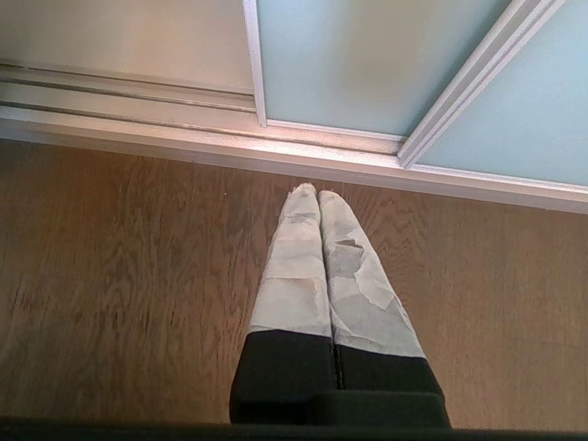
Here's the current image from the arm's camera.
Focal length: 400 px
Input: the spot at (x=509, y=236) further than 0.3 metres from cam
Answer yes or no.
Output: Yes.
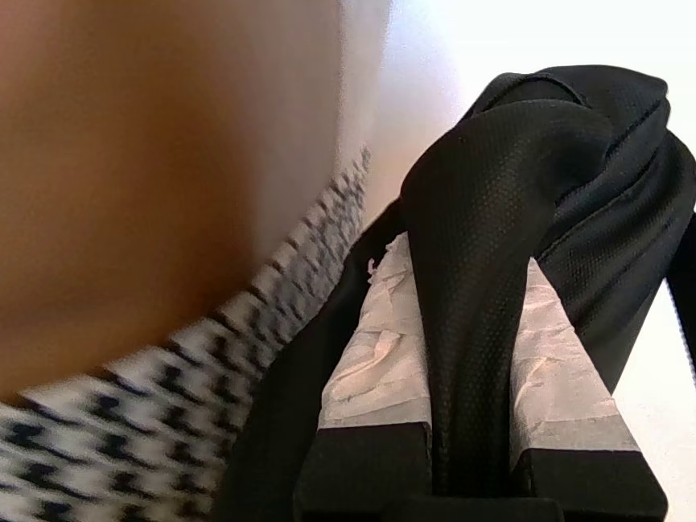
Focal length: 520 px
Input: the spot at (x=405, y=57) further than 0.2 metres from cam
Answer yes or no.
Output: Yes.
